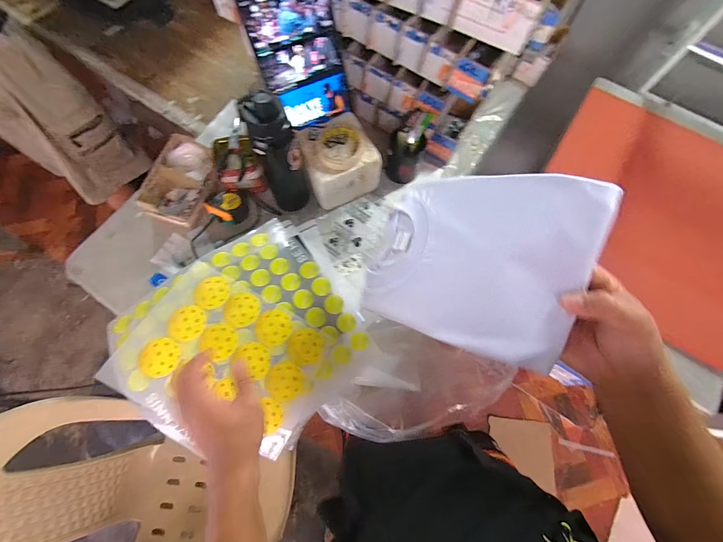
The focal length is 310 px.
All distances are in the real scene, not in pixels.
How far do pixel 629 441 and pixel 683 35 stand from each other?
0.847 meters

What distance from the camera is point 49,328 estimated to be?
1288 mm

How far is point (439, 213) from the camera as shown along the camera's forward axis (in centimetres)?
36.8

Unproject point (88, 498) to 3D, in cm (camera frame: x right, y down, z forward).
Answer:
(-59.6, 49.8, 67.1)

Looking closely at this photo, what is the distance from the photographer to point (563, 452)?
1.193 m

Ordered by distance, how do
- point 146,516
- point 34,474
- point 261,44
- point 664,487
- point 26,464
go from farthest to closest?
1. point 26,464
2. point 146,516
3. point 34,474
4. point 261,44
5. point 664,487

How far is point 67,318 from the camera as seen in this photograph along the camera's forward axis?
1332 millimetres

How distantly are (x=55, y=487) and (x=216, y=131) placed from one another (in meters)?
0.829

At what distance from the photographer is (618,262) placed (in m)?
0.622

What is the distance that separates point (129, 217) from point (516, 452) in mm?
1476

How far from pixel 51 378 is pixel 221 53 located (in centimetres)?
135.0

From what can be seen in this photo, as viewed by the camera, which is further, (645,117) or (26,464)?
(26,464)

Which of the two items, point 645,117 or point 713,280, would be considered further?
point 645,117

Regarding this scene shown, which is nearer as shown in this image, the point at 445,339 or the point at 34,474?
the point at 445,339

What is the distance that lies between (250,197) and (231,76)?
440mm

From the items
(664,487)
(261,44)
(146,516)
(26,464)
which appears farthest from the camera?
(26,464)

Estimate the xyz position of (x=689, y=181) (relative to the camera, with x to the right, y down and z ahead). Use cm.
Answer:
(60.4, -16.6, 56.5)

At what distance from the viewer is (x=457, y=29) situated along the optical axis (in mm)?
536

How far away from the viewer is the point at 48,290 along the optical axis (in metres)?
1.326

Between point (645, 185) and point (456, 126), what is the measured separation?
1.322ft

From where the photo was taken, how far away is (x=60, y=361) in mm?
1244

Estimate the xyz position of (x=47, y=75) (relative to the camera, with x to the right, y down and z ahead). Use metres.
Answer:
(-0.773, -0.481, 0.754)

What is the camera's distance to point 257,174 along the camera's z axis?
634mm
